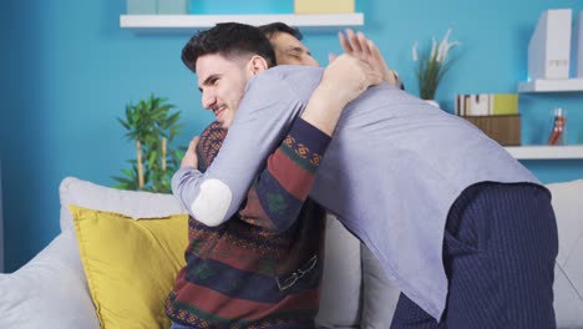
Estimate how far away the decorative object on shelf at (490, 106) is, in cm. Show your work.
Endpoints: (454, 105), (518, 103)
Physical span ≈ 32.6 cm
Apparent span = √((518 − 454)² + (105 − 103)²) = 64 px
Focal length ≈ 640 px
Distance = focal length × physical span ÷ apparent span = 640 × 32.6 ÷ 64 = 326.0 cm
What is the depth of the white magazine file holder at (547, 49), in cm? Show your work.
Endpoints: (551, 9), (547, 79)
Physical span ≈ 33.9 cm
Apparent span = √((551 − 547)² + (79 − 9)²) = 70 px
Distance = focal length × physical span ÷ apparent span = 640 × 33.9 ÷ 70 = 309.9 cm
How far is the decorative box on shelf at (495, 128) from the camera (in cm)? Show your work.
Endpoints: (463, 117), (520, 115)
Physical span ≈ 28.7 cm
Apparent span = √((520 − 463)² + (117 − 115)²) = 57 px
Distance = focal length × physical span ÷ apparent span = 640 × 28.7 ÷ 57 = 322.2 cm
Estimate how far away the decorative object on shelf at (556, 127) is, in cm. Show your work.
Endpoints: (561, 107), (553, 145)
Physical span ≈ 20.2 cm
Apparent span = √((561 − 553)² + (145 − 107)²) = 39 px
Distance = focal length × physical span ÷ apparent span = 640 × 20.2 ÷ 39 = 331.5 cm
